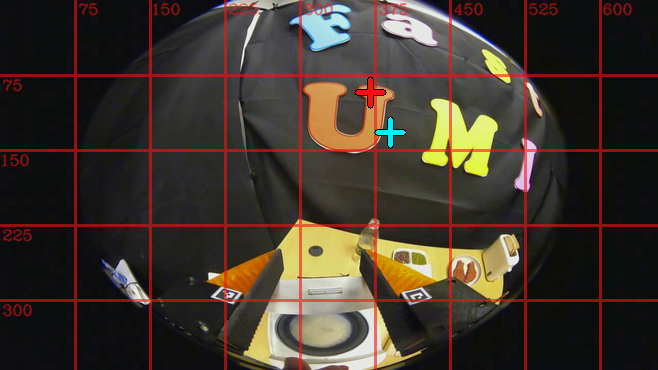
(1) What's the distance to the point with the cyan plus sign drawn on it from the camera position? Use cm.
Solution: 50.8
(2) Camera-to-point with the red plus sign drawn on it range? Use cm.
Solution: 44.9
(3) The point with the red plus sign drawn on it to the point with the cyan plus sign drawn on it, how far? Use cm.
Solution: 17.4
